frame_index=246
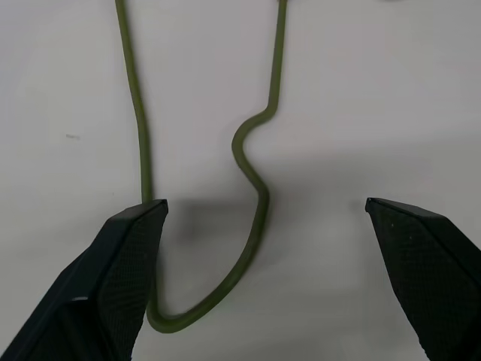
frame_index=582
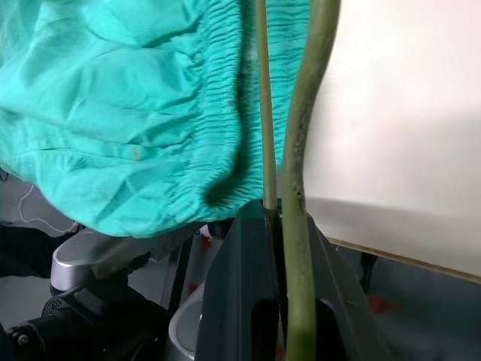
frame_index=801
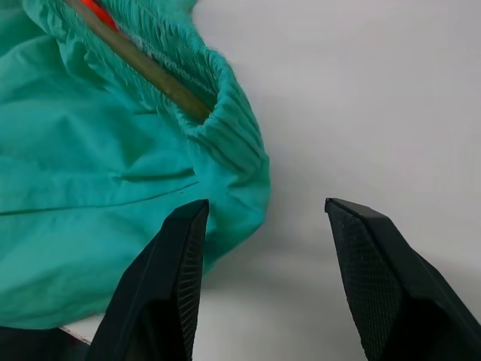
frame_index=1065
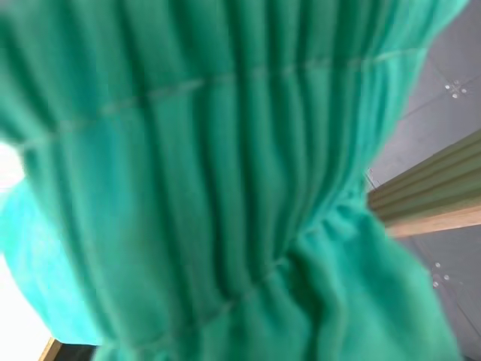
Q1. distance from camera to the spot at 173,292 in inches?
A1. approximately 2.8 inches

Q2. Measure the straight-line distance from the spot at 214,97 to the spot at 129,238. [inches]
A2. approximately 1.2 inches

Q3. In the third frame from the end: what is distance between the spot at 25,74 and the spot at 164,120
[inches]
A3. approximately 4.7 inches

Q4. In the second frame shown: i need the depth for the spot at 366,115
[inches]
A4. approximately 4.4 inches

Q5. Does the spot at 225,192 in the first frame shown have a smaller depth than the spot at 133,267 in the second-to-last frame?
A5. no

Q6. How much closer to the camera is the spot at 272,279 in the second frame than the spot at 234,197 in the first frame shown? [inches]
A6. 2.1 inches

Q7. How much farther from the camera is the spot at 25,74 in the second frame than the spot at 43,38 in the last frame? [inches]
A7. 5.7 inches

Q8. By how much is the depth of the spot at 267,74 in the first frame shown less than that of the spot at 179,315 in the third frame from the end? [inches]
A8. 6.6 inches

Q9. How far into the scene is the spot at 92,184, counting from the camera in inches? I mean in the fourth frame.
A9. approximately 2.6 inches

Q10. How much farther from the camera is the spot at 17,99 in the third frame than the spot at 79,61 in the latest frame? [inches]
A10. 4.5 inches

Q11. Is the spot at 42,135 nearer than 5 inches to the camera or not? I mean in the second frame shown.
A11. no

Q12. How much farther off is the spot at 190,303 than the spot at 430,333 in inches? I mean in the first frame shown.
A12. approximately 1.3 inches

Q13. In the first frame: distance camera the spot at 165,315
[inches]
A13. approximately 4.0 inches

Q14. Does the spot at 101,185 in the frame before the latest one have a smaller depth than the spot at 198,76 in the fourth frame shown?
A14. no

